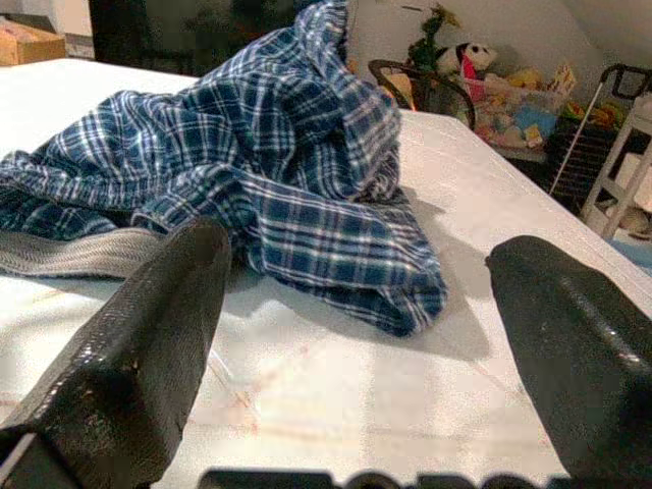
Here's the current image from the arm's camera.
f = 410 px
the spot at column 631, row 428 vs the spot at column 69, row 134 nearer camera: The spot at column 631, row 428.
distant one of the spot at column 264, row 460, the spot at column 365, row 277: The spot at column 365, row 277.
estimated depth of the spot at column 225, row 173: 7.7 in.
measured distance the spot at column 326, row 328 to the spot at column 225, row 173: 3.4 in.
